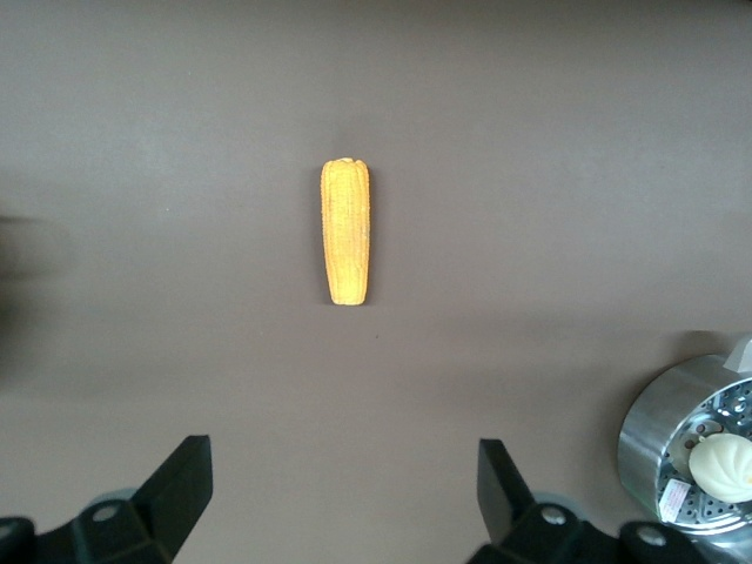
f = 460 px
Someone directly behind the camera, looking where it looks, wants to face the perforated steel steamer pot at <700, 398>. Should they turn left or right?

Right.

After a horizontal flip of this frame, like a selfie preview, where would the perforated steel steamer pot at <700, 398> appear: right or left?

Left.

